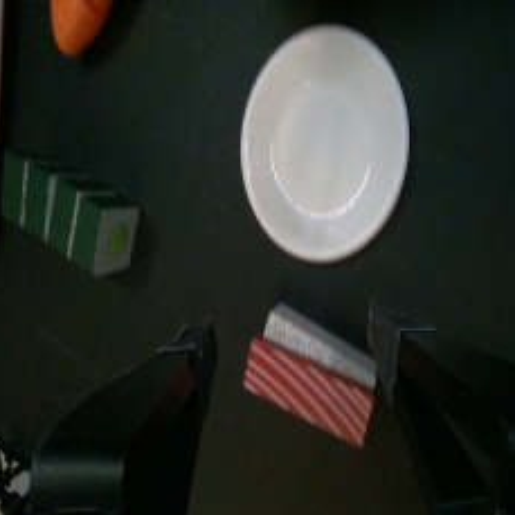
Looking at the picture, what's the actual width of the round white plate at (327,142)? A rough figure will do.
0.09 m.
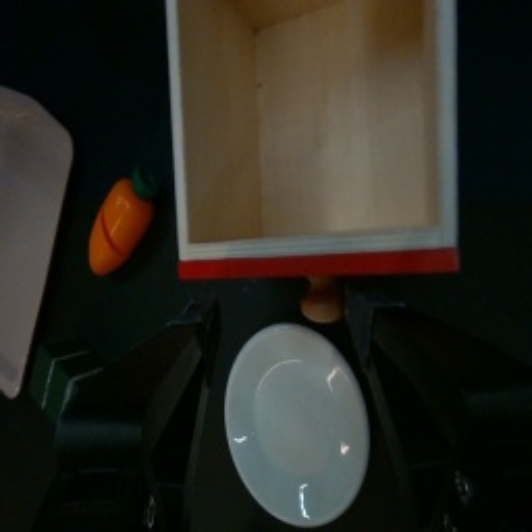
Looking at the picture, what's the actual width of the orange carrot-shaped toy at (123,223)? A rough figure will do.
0.04 m.
